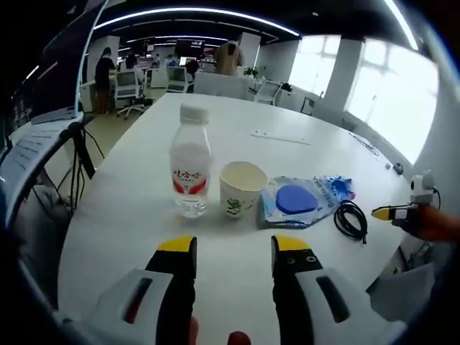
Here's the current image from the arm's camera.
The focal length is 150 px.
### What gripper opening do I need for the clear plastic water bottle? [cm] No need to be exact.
5

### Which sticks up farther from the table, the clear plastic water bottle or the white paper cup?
clear plastic water bottle

